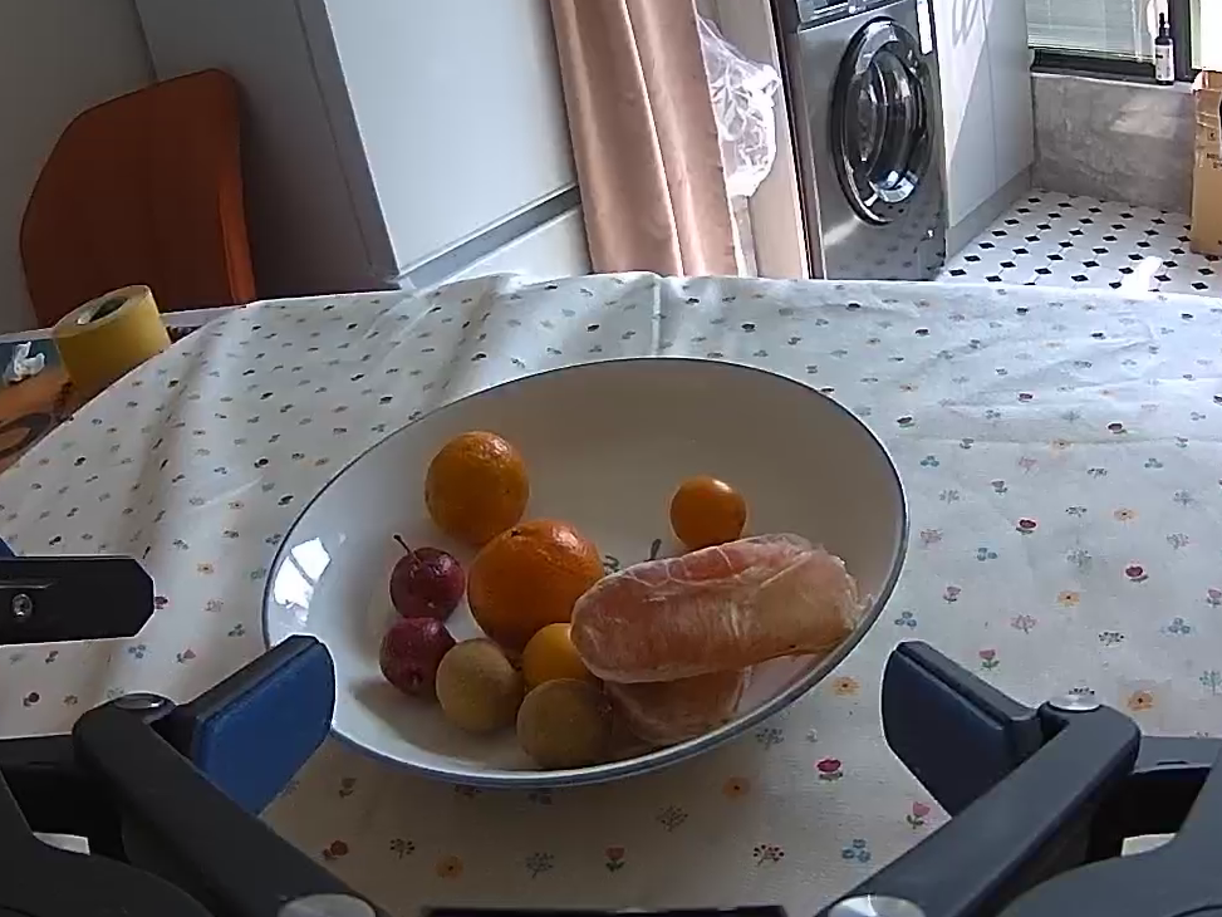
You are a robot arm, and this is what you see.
If this photo were mirrored left-to-right, would the yellow tape roll at (x=112, y=334) then appear to the left of the peeled pomelo segment at (x=734, y=606)? -> no
On a mirror-reversed display of this view, which side of the peeled pomelo segment at (x=734, y=606) would the yellow tape roll at (x=112, y=334) show up on, left or right? -> right
If a banner gradually covered the image from the top down, which of the peeled pomelo segment at (x=734, y=606) or the yellow tape roll at (x=112, y=334) would be hidden first? -> the yellow tape roll
Suppose a leash fixed at the camera lets a toy go as far as the peeled pomelo segment at (x=734, y=606) at most. Could the toy get to the yellow tape roll at (x=112, y=334)? -> no
If the image is covered over from the bottom upward, is the yellow tape roll at (x=112, y=334) hidden before the peeled pomelo segment at (x=734, y=606)? -> no
